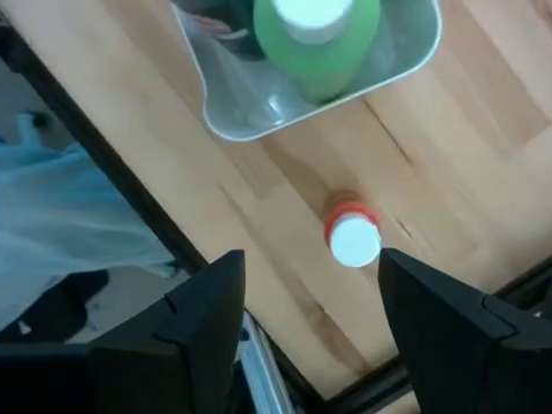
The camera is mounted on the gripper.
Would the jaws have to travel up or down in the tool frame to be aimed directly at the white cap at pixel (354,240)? Down
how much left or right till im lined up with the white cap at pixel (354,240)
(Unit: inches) Right by 1.0 in
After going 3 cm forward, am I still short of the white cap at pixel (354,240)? Yes
